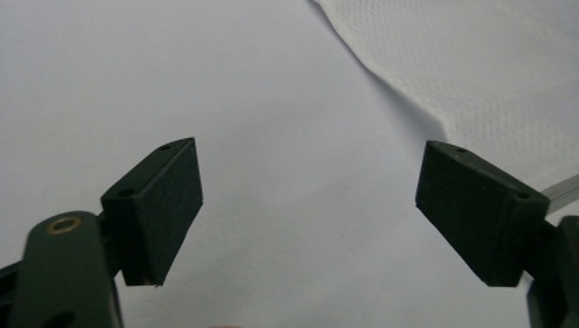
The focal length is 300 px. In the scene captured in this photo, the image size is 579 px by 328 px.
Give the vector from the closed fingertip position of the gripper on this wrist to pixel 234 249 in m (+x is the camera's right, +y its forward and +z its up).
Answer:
(-0.032, 0.039, -0.047)

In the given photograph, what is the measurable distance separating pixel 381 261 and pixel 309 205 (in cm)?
4.6

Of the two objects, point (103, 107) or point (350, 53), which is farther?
point (350, 53)

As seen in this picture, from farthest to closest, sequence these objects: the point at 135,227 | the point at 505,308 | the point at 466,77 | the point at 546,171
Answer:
the point at 466,77 > the point at 546,171 > the point at 505,308 > the point at 135,227

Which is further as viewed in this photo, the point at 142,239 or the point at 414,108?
the point at 414,108

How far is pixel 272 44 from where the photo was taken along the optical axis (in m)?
0.23

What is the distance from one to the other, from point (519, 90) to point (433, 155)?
0.604 feet

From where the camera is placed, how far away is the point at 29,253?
0.199ft

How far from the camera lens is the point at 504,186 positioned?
0.235 feet

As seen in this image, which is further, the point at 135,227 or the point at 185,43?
the point at 185,43

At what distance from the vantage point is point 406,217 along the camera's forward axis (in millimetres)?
161

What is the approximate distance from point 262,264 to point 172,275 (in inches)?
1.67

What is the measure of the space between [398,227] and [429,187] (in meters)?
0.07

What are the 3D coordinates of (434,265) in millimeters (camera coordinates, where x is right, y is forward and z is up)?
(73, 148, -51)

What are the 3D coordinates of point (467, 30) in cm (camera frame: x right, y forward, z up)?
(15.5, 25.6, 11.6)

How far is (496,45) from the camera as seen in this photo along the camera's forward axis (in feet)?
0.81

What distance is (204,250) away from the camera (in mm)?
146

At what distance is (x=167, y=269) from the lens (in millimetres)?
80

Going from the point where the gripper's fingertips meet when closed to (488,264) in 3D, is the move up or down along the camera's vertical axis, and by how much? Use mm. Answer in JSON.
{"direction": "down", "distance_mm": 30}

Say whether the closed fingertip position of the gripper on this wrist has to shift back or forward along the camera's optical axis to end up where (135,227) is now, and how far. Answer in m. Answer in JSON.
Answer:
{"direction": "back", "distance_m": 0.037}

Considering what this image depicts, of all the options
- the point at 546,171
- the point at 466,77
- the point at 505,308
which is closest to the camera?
the point at 505,308

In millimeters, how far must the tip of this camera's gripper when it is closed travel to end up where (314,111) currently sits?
95

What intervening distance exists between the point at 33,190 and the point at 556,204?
28.9 centimetres

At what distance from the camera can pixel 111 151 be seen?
0.565 feet

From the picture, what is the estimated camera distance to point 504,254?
73 mm

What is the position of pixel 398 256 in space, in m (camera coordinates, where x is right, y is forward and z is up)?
(0.055, 0.149, -0.046)
